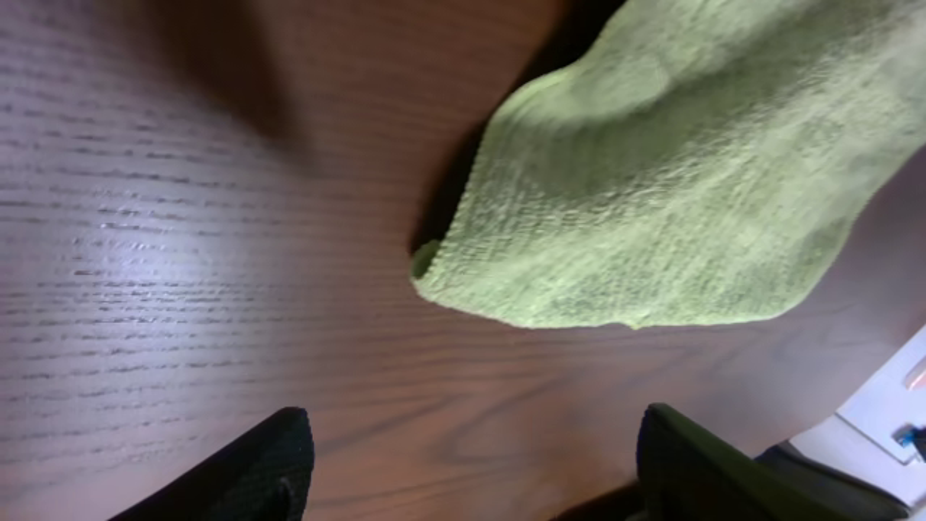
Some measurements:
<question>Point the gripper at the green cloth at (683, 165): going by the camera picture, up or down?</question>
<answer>Up.</answer>
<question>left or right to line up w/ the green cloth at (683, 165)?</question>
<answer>Right.</answer>
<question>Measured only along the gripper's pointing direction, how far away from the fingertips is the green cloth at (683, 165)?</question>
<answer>0.083 m.</answer>
